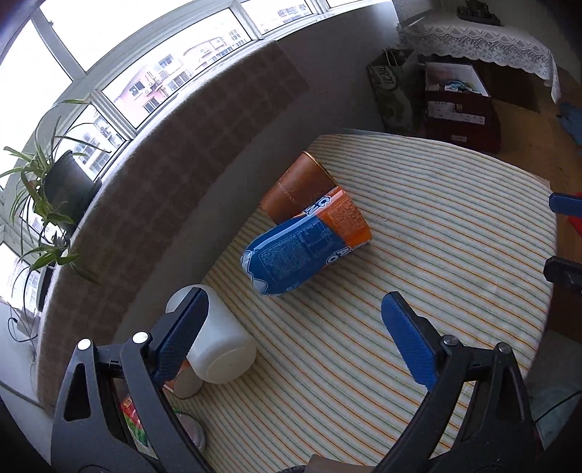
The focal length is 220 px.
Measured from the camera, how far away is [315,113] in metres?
0.42

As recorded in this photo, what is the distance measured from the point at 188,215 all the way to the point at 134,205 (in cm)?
8.6

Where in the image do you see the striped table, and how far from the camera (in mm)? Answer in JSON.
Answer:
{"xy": [437, 233], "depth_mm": 194}

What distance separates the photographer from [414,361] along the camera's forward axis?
0.222 feet

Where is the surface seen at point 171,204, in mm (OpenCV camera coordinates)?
(-171, -39, 285)

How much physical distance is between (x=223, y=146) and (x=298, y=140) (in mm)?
158

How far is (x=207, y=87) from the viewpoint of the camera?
260 mm

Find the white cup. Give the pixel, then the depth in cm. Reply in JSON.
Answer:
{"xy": [218, 345], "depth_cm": 16.7}

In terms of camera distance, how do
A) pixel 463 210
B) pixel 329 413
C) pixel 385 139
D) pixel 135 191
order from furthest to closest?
pixel 385 139
pixel 135 191
pixel 463 210
pixel 329 413

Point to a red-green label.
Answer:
(135, 422)

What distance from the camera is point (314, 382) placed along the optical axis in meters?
0.17

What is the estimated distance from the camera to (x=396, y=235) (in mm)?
215

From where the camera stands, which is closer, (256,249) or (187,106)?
(256,249)

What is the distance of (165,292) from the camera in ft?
1.03

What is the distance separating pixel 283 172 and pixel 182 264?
0.795 ft

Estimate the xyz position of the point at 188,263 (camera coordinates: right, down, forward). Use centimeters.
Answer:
(-16.6, 5.1, 33.0)

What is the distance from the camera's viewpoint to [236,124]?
0.32 meters

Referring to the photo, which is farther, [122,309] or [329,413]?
[122,309]

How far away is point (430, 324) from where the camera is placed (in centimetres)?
7.3

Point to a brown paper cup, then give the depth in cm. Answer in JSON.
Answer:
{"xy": [298, 187], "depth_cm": 24.7}

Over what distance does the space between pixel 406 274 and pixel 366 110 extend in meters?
0.54
